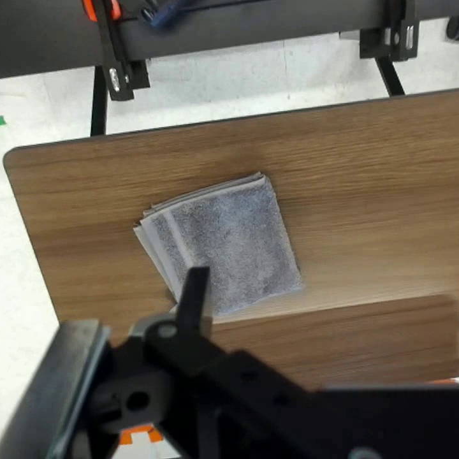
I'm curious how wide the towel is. 17.8 centimeters.
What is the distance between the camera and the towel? 58.5 centimeters.
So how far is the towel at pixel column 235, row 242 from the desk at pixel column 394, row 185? 21.5 centimeters.
